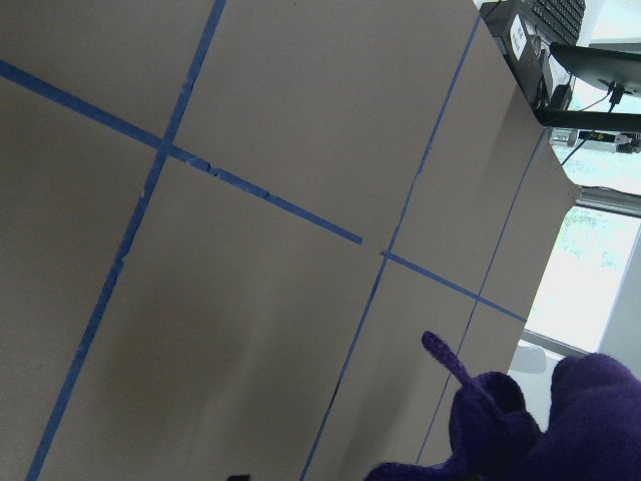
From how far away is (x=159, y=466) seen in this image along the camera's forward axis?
1.595 feet

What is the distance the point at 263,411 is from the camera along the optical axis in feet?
1.924

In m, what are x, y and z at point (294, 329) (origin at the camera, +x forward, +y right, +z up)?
(0.590, -0.033, -0.109)

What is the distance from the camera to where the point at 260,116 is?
46.8 centimetres

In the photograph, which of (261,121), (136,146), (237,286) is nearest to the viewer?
(136,146)

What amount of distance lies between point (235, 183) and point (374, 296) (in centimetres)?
32.4

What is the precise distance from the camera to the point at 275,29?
455 millimetres

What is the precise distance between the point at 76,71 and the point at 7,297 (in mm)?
173

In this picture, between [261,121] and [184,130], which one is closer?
[184,130]

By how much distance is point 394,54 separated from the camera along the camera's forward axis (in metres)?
0.595

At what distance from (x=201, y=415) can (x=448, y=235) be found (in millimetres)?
521

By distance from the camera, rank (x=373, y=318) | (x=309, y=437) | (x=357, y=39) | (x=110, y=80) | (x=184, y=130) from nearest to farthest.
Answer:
(x=110, y=80) → (x=184, y=130) → (x=357, y=39) → (x=309, y=437) → (x=373, y=318)

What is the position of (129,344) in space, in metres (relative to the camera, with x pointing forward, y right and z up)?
(0.425, -0.174, -0.092)

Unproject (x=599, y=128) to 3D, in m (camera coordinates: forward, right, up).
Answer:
(1.045, 0.626, 0.258)

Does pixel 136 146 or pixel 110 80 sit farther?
pixel 136 146

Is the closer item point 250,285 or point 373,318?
point 250,285

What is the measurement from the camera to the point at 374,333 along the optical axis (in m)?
0.734

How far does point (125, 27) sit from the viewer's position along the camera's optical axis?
35.5 centimetres

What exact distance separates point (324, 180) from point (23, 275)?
1.069 feet

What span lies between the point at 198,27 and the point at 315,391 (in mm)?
481

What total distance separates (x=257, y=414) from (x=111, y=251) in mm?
296

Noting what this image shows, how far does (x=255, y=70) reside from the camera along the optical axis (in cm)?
45.0

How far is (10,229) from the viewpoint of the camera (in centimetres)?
33.3
